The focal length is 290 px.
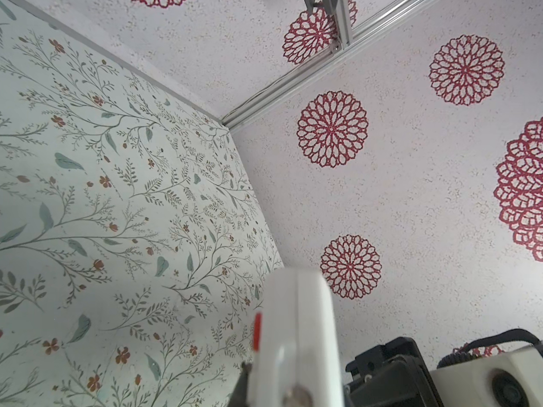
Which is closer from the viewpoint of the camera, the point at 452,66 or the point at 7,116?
the point at 7,116

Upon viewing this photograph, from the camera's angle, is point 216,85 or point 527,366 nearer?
point 527,366

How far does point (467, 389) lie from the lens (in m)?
0.163

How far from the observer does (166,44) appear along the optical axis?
611 mm

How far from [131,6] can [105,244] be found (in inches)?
15.56

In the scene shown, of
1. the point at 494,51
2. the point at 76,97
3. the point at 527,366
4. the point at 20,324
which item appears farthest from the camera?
the point at 494,51

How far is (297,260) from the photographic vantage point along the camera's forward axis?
863 millimetres

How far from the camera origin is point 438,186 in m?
0.731

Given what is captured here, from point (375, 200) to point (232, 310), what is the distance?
490mm

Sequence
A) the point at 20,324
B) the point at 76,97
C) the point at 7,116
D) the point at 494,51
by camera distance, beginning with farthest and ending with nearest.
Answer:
the point at 494,51 > the point at 76,97 > the point at 7,116 > the point at 20,324

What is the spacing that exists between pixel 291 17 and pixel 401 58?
32.1 centimetres

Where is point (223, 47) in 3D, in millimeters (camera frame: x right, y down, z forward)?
(-105, -329, 675)

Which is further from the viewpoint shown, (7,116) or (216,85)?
(216,85)

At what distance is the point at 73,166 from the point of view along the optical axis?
0.363 meters

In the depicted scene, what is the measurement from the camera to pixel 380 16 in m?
0.762

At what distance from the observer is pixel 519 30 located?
26.49 inches

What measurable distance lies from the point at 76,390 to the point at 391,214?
72.5 cm

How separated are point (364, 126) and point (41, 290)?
75.8 cm

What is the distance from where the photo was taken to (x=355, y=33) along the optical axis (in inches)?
30.97

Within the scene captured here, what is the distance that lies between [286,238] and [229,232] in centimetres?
29.3

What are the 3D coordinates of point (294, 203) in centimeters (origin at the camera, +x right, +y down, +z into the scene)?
(7.0, 0.2, 87.3)

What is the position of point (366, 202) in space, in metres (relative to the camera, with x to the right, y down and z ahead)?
(0.270, -0.001, 0.797)

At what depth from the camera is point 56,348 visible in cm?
26.2
